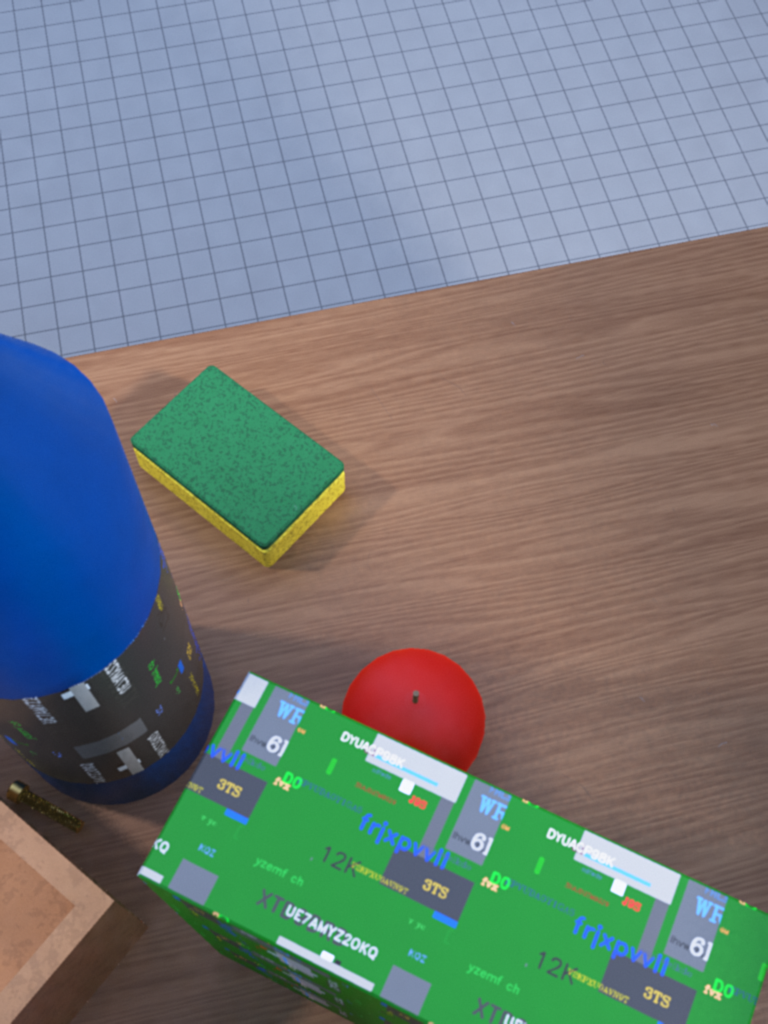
What's the distance from my viewpoint to the sponge located at <239, 464>? Use inches.
=> 22.4 inches
How far do you reckon pixel <766, 871> is from pixel <284, 231>? Use inches.
=> 44.5 inches
Less than 30 inches from the camera: is that where the bolt located at <42, 806> is? Yes or no?
=> Yes
How far does the camera sit from pixel <766, 871>? Use inches.
=> 20.2 inches
Tell me how far into the scene pixel <206, 499> sits, measured from the camera. Use inches.
=> 22.0 inches
Tell which is farther away: pixel <308, 927> or pixel <269, 519>.
=> Pixel <269, 519>
